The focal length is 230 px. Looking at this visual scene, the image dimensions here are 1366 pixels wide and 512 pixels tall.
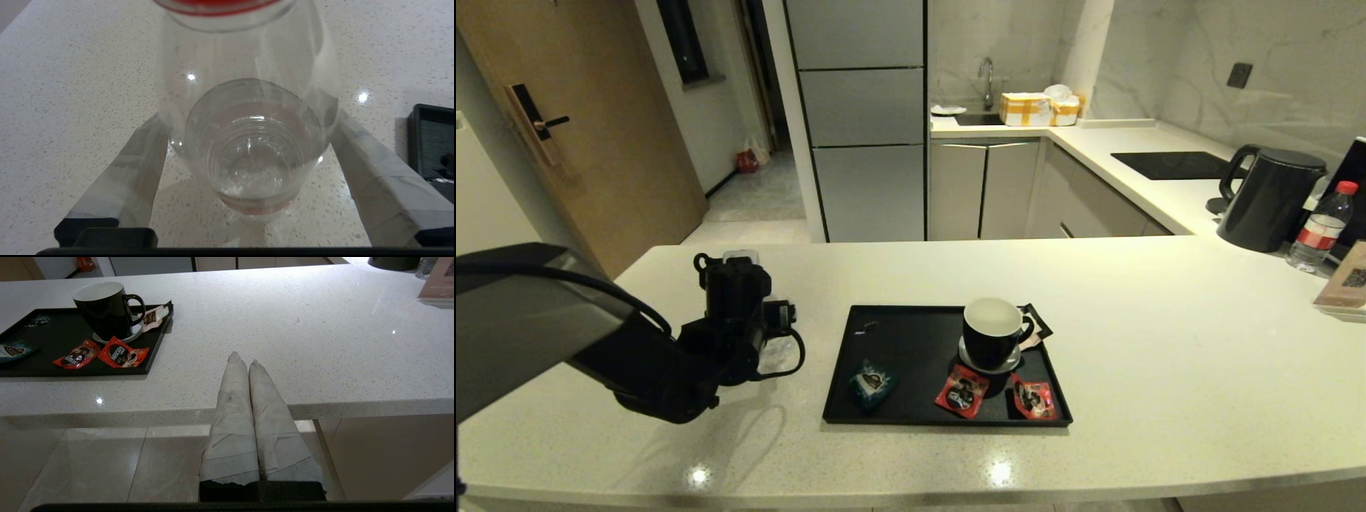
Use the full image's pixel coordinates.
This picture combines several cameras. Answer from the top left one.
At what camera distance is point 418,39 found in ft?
0.855

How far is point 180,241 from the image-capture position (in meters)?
0.201

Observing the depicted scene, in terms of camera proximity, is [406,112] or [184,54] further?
[184,54]

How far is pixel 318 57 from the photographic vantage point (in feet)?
0.922

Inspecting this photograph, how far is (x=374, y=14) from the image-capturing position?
288mm

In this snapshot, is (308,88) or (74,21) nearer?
(308,88)

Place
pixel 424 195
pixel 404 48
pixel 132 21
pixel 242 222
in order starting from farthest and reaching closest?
pixel 132 21 → pixel 404 48 → pixel 242 222 → pixel 424 195

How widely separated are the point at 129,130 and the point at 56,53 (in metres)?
0.198

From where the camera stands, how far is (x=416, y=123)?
20.4 cm

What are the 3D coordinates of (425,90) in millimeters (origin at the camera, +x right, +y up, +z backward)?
(202, 42, -231)

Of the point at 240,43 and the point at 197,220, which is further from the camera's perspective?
the point at 240,43

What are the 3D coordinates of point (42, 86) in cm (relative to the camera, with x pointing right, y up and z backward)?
(-24.8, 6.2, -31.2)

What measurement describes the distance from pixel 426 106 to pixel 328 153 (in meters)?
0.095

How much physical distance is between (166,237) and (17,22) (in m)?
0.446

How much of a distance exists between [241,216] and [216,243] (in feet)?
0.099

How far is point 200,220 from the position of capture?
20.7cm

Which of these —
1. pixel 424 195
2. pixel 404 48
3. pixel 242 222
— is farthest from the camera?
pixel 404 48

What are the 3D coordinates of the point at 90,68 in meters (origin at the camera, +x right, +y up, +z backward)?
(-0.185, 0.086, -0.315)

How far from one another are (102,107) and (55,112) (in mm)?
64

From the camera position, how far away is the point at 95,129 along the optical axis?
0.268 m

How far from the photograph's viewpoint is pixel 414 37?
0.263m

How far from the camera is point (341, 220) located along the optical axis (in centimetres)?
19.1

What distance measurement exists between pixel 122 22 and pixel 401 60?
0.377 meters
